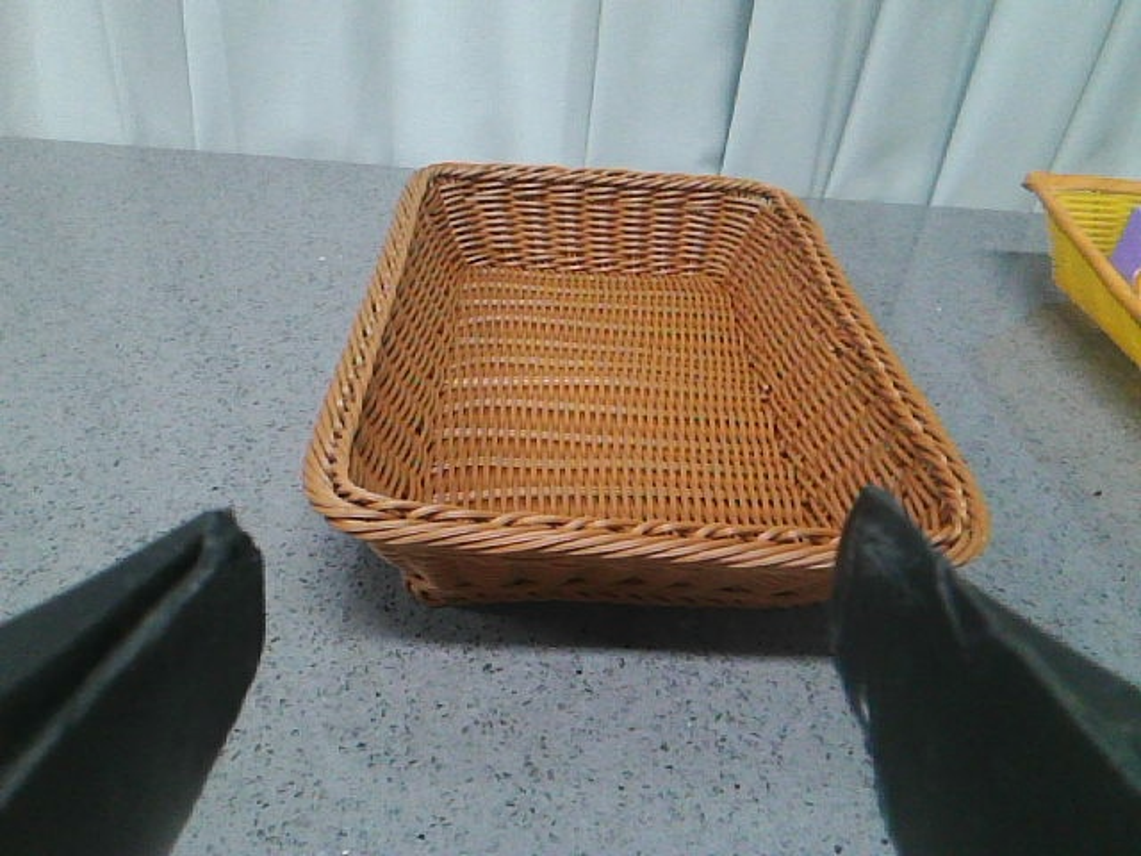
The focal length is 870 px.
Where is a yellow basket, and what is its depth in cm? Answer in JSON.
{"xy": [1088, 205], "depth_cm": 58.8}
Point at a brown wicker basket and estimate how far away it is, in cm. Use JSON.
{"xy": [619, 384], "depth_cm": 45.8}
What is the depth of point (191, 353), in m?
0.464
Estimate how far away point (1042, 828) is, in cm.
7.1
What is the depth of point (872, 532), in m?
0.098
